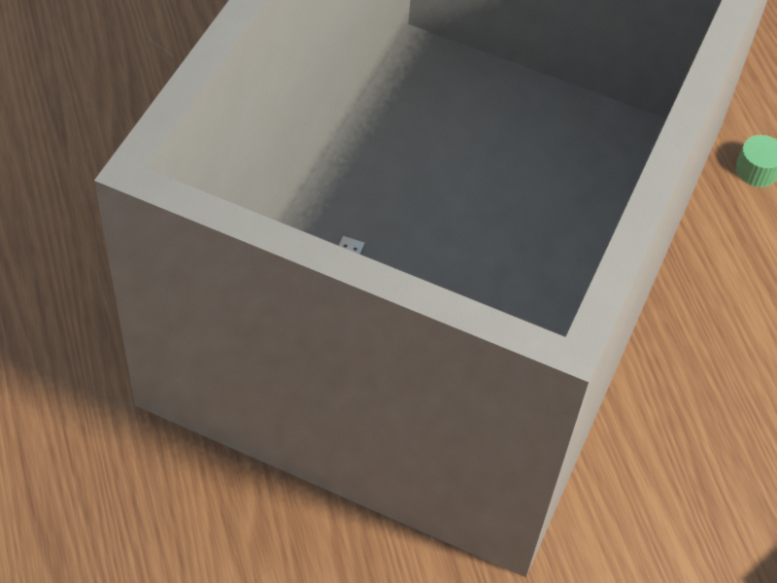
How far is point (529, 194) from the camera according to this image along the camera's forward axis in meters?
0.774

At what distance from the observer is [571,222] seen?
764 mm

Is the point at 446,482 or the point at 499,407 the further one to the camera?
the point at 446,482

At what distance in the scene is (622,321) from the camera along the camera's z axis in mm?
576

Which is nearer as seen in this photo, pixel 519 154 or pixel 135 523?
pixel 135 523

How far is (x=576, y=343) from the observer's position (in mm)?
523

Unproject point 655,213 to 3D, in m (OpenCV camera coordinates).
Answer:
(0.102, -0.030, 0.558)

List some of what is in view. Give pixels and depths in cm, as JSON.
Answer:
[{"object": "cap", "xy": [758, 161], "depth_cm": 77.8}]

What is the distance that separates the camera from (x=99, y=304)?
2.375ft

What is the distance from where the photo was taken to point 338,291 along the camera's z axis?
538 mm

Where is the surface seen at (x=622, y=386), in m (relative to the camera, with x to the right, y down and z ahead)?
(0.114, 0.046, 0.713)

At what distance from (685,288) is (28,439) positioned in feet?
1.096

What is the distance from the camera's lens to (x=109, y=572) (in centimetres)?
64.5

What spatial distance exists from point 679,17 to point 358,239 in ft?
0.657

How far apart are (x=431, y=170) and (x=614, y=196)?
9.8 cm

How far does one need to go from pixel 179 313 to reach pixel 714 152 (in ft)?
1.119

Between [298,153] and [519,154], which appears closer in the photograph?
[298,153]

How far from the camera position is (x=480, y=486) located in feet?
1.990
